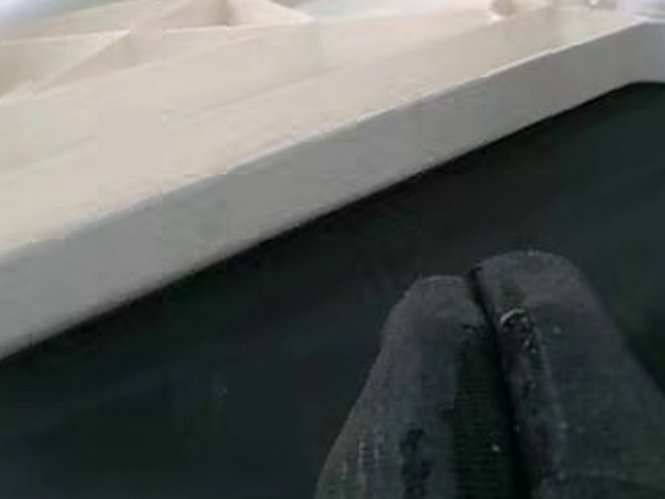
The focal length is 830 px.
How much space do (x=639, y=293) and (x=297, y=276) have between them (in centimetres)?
12.3

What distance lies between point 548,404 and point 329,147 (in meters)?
0.259

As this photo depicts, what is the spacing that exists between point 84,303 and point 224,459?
78 mm

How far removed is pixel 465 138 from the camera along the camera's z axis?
14.26 inches

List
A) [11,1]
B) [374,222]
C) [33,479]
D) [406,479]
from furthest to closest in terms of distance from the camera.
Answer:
1. [11,1]
2. [374,222]
3. [33,479]
4. [406,479]

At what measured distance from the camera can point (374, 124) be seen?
12.92 inches

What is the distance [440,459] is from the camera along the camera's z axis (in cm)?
6.4

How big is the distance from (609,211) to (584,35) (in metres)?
0.142

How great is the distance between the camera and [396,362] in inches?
3.00

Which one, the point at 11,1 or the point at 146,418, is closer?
the point at 146,418

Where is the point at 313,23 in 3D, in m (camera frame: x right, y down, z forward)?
(-0.009, -0.115, 0.421)

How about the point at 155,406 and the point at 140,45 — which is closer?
the point at 155,406

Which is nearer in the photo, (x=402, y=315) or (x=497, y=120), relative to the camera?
(x=402, y=315)

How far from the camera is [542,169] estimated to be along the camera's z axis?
36.5 centimetres

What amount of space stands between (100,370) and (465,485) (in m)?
0.228

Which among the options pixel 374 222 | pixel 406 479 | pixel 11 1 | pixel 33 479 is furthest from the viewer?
pixel 11 1

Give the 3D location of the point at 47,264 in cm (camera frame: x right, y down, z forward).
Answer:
(-8.9, 0.4, 27.5)

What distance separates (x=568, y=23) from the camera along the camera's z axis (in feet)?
1.422

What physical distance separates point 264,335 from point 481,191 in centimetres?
12.1

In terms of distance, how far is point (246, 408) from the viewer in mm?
258

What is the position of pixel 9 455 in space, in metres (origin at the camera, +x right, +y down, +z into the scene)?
(-0.090, 0.058, 0.251)

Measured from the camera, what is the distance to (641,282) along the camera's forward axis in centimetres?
29.1

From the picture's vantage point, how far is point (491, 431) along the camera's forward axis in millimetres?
68
